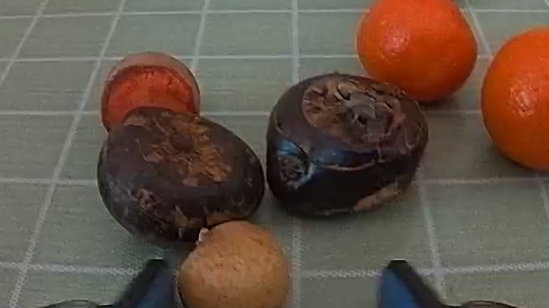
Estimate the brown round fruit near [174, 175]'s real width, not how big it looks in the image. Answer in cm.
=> Close to 4.3 centimetres.
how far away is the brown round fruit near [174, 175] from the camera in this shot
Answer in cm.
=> 16.9 centimetres.
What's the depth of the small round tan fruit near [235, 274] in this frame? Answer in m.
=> Around 0.151 metres.
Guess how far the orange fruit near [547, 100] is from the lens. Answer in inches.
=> About 7.2 inches from the camera.
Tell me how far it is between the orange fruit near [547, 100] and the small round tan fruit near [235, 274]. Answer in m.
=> They're about 0.099 metres apart.
